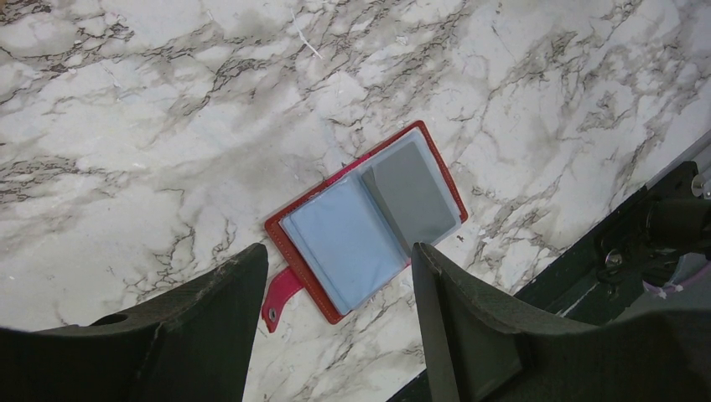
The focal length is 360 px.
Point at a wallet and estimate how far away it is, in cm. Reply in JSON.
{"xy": [386, 205], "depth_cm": 29.6}
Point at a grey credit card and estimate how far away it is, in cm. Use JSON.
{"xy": [401, 184], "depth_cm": 29.8}
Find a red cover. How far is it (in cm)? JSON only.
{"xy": [297, 264], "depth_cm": 27.9}
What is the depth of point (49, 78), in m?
0.213
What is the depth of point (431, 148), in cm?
31.4
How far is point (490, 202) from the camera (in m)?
0.352
